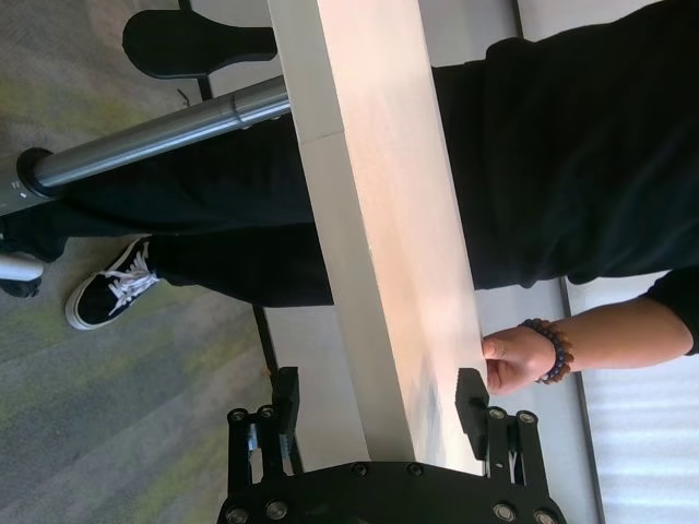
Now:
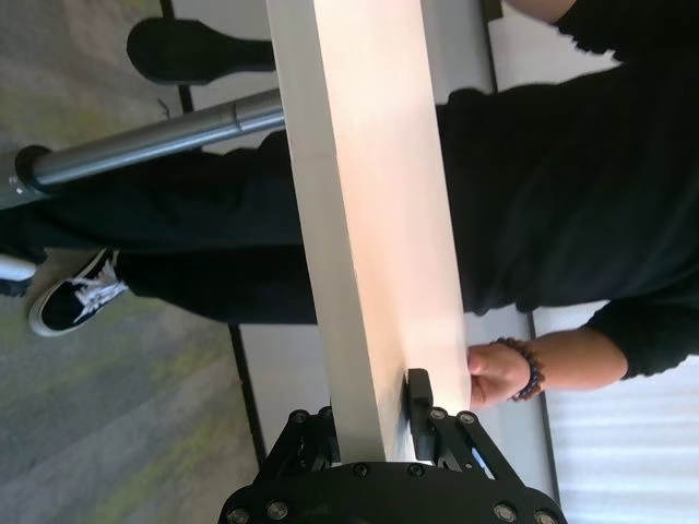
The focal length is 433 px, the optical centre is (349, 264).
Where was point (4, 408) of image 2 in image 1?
[47, 402]
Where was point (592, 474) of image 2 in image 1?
[633, 457]
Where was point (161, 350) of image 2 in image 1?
[192, 342]
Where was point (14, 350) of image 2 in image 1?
[53, 344]
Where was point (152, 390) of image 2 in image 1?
[185, 381]
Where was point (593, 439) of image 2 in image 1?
[633, 422]
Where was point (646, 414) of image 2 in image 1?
[689, 395]
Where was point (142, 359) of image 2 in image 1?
[174, 351]
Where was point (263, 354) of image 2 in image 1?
[291, 344]
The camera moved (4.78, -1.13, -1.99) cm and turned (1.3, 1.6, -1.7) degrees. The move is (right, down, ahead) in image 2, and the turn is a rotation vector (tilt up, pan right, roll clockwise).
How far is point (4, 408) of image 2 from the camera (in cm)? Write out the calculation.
Match in image 1: (47, 402)
Lens distortion: small
Corrected for the turn = (47, 402) rotated by (-1.3, -1.6, 1.7) degrees = (22, 406)
Shift in x = 22 - 4 = 18 px
Pixels from centre = 22 - 349 = -327 px
Depth = (focal length · move right - pixels from centre · move ahead) / shift = (433 · 4.78 - (-327) · (-1.99)) / 18 = (2069.74 - 650.73) / 18 = 1419.01 / 18 = 78.8 cm
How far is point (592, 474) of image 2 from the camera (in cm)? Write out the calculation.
Match in image 1: (633, 457)
Lens distortion: small
Corrected for the turn = (633, 457) rotated by (-1.3, -1.6, 1.7) degrees = (613, 474)
Shift in x = 613 - 592 = 21 px
Pixels from centre = 613 - 349 = 264 px
Depth = (focal length · move right - pixels from centre · move ahead) / shift = (433 · 4.78 - 264 · (-1.99)) / 21 = (2069.74 - (-525.36)) / 21 = 2595.1 / 21 = 123.6 cm
